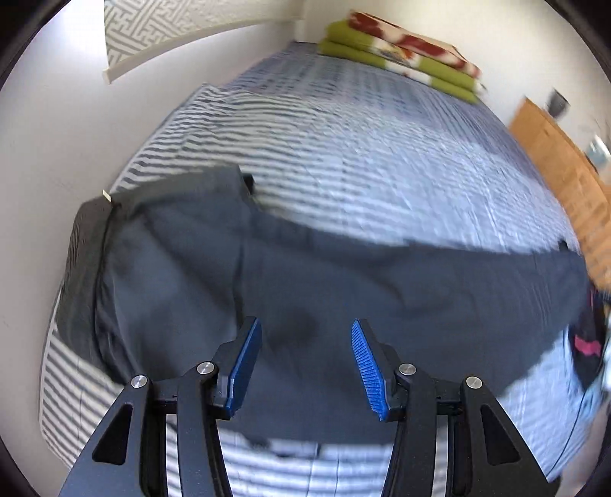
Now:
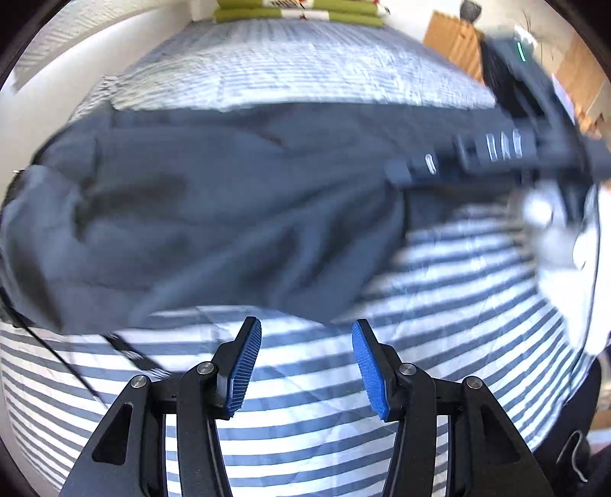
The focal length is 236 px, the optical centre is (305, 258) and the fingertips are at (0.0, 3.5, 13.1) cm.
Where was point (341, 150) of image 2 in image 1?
[440, 311]
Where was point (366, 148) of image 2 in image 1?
[457, 309]
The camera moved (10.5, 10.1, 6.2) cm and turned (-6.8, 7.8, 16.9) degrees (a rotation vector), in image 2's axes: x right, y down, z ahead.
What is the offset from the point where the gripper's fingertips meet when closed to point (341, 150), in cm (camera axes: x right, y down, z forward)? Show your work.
Match in image 1: (440, 311)
Lens distortion: too large to triangulate
Depth by eye: about 22.5 cm
Right of the camera: about 3.8 cm
Down from the camera: about -11.2 cm
From the fingertips = (right, down, depth) - fingertips = (3.8, -11.2, 22.5) - (0.0, 3.5, 13.1) = (3.8, -14.7, 9.4) cm
Would closing now pinch that exact spot? no
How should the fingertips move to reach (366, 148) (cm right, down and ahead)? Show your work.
Match in image 1: (457, 309)
Lens distortion: too large to triangulate
Depth by eye: about 23.2 cm
Right of the camera: about 6.7 cm
Down from the camera: about -12.0 cm
From the fingertips = (right, down, depth) - fingertips = (6.7, -12.0, 23.2) - (0.0, 3.5, 13.1) = (6.7, -15.5, 10.1) cm
Would closing now pinch that exact spot? no
